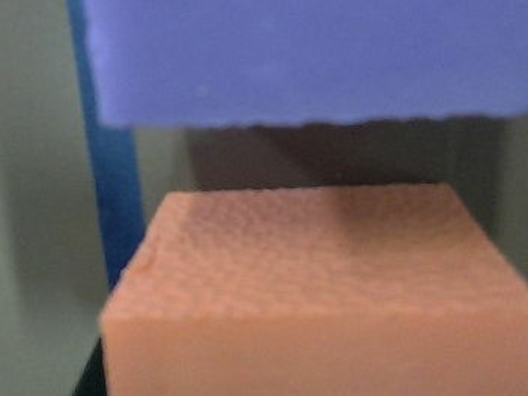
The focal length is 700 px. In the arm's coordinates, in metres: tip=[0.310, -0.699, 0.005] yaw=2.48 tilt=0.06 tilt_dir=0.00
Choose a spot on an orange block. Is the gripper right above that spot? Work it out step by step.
Orange block: at (324, 353)
Spot straight below the gripper: (302, 359)
Offset right in the picture ≈ 0.004 m
Offset up in the picture ≈ 0.029 m
Picture right, in the arm's axes = (cos(yaw), sin(yaw)) = (cos(2.48), sin(2.48)) = (-0.789, 0.614)
Picture up, in the arm's axes = (-sin(yaw), cos(yaw)) = (-0.614, -0.789)
Move = offset right · picture right + offset up · picture up = 0.004 · (-0.789, 0.614) + 0.029 · (-0.614, -0.789) = (-0.021, -0.020) m
New position = tip + move = (0.310, -0.699) + (-0.021, -0.020) = (0.289, -0.719) m
Length of the move = √((-0.021)² + (-0.020)²) = 0.029 m
Lined up (within 0.02 m)? 0.029 ≥ 0.02, so no
